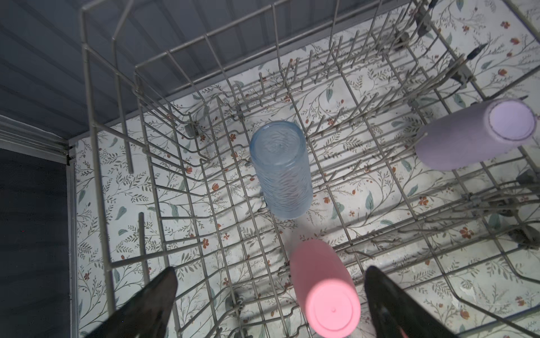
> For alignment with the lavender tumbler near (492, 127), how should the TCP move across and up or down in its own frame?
24.8 cm to the right and 3.2 cm up.
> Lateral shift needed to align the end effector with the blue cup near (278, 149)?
1.0 cm to the right.
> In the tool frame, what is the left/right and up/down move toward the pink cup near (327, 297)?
6.1 cm to the right and 11.6 cm down.
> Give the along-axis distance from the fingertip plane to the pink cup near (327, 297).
5.9 cm.
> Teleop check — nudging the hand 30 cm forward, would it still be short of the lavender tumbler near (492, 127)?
No.
